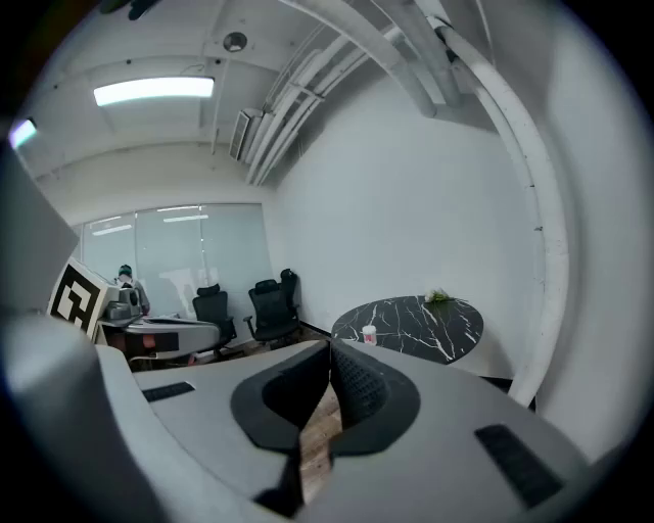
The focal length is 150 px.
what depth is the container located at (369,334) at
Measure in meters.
Roughly 0.604 m from the viewpoint.
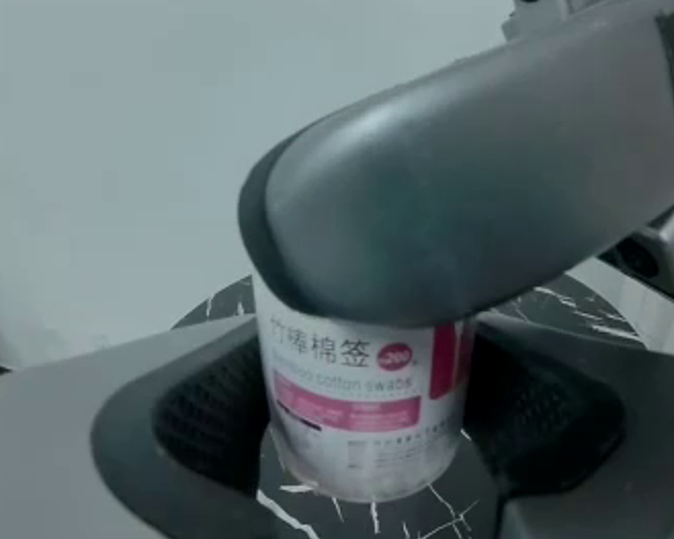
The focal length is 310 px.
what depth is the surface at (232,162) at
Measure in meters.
Roughly 0.803 m from the viewpoint.
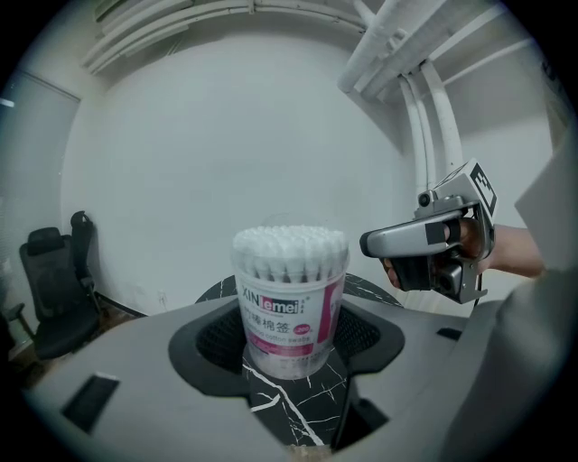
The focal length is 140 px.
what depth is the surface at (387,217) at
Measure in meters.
Roughly 0.958 m from the viewpoint.
